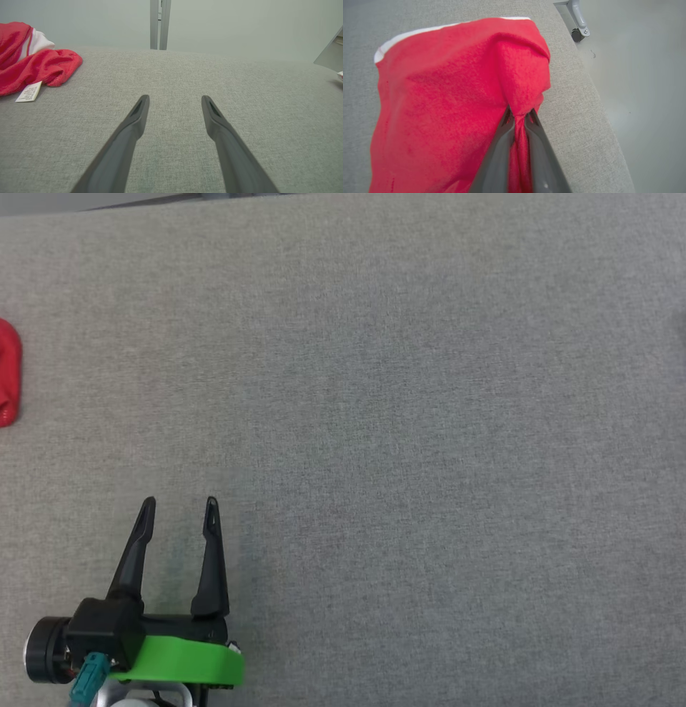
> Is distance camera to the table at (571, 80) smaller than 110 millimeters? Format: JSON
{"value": false}
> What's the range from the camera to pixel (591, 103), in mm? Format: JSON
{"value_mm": 174}
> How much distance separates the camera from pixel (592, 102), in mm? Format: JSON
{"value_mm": 174}
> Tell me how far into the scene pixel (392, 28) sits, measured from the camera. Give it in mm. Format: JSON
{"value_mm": 175}
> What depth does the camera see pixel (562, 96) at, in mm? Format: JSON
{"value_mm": 174}
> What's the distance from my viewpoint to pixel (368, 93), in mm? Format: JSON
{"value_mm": 142}
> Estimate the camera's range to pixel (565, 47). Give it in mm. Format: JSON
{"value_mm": 198}
